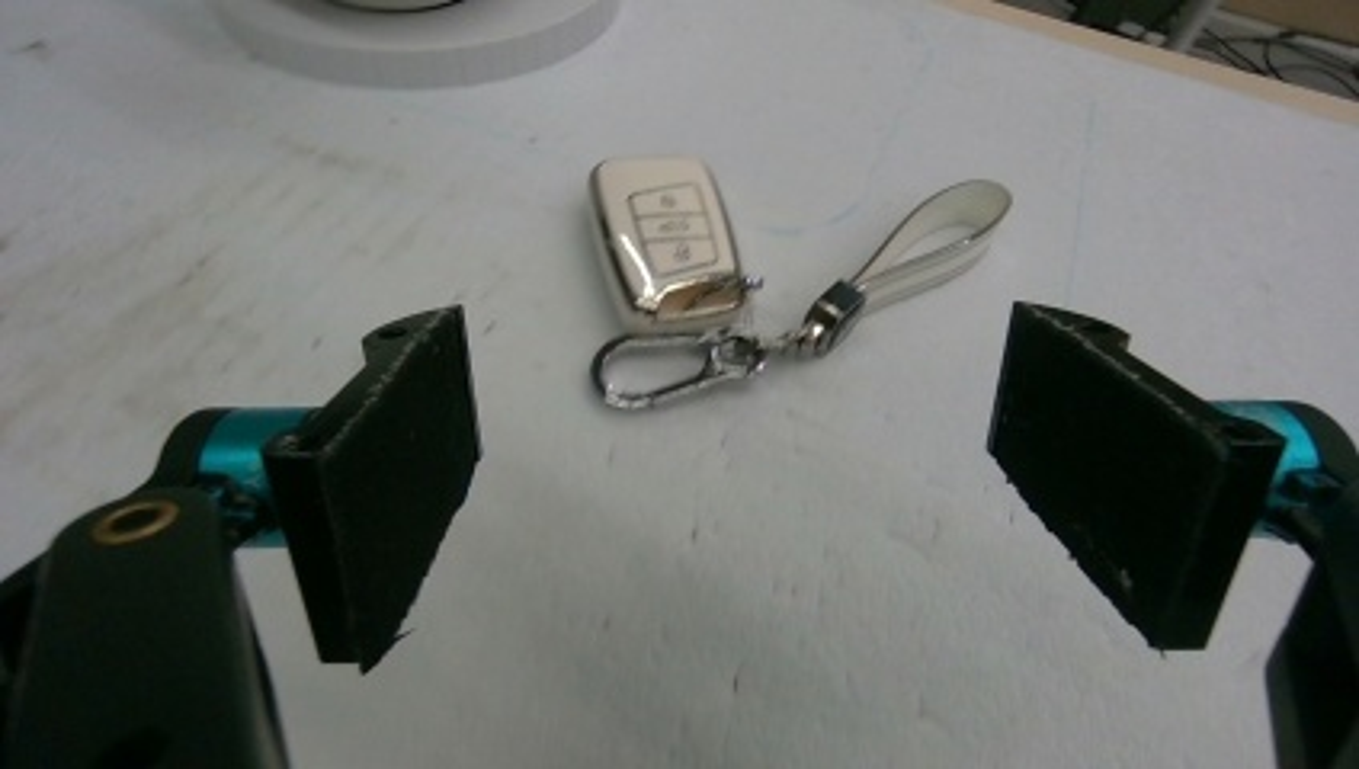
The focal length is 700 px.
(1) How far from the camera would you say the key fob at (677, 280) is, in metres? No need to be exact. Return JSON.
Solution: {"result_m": 0.19}
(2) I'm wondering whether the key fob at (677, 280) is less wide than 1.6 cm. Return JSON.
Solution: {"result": false}
